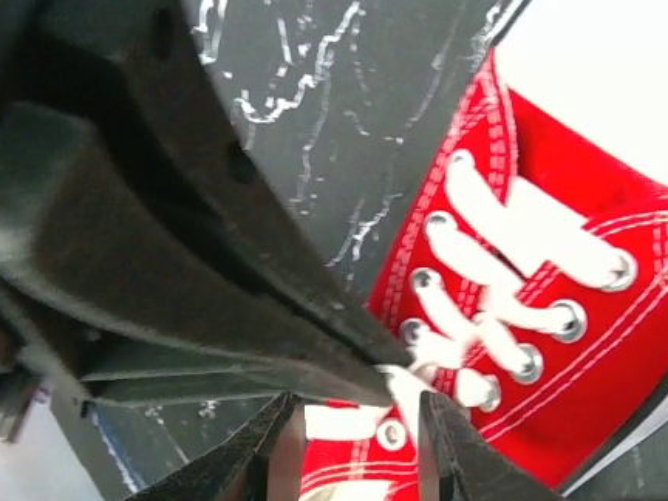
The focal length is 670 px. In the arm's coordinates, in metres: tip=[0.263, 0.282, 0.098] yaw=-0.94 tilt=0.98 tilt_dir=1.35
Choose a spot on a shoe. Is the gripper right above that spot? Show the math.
Shoe: pixel (597, 251)
Spot straight below the gripper: (467, 371)
Offset right in the image ≈ 0.037 m
Offset up in the image ≈ 0.034 m
Image right, in the arm's axes = (cos(yaw), sin(yaw)) = (cos(-0.94), sin(-0.94)) = (0.590, -0.808)
Image up, in the arm's axes = (-sin(yaw), cos(yaw)) = (0.808, 0.590)
Move = offset right × image right + offset up × image up = 0.037 × (0.590, -0.808) + 0.034 × (0.808, 0.590) = (0.049, -0.010) m
New position = tip + move = (0.263, 0.282) + (0.049, -0.010) = (0.312, 0.272) m
Length of the move = √(0.049² + (-0.010)²) = 0.050 m
Lined up (within 0.02 m)? 0.050 ≥ 0.02, so no
